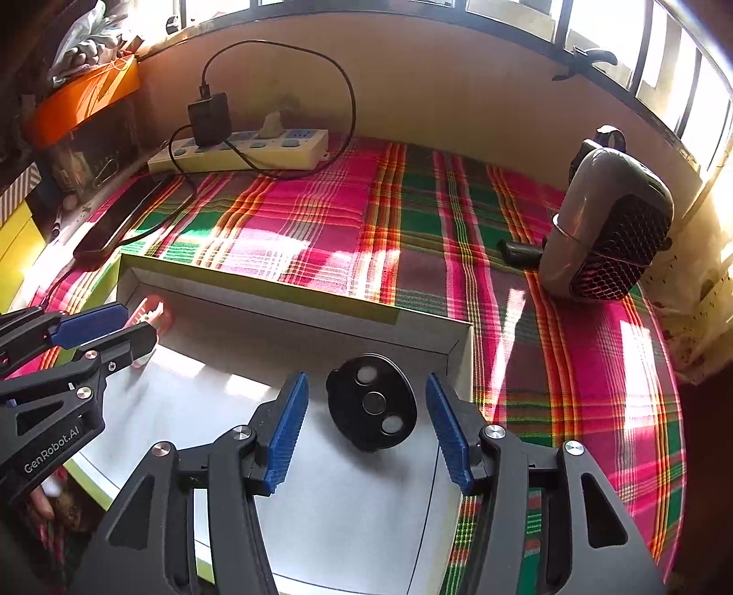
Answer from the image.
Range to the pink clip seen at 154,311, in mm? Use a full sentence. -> Relative to the camera, the pink clip seen at 154,311 sits at a depth of 142 millimetres.
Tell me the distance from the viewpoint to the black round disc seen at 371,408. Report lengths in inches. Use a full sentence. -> The distance between the lens and the black round disc seen at 371,408 is 4.8 inches.
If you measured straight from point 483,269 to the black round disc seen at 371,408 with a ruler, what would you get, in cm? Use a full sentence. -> The real-world distance between point 483,269 and the black round disc seen at 371,408 is approximately 14.7 centimetres.
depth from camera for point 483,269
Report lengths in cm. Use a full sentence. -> The estimated depth of point 483,269 from the camera is 20.9 centimetres.
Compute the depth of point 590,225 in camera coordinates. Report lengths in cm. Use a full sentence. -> The estimated depth of point 590,225 from the camera is 13.8 centimetres.
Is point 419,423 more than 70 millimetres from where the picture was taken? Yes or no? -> yes
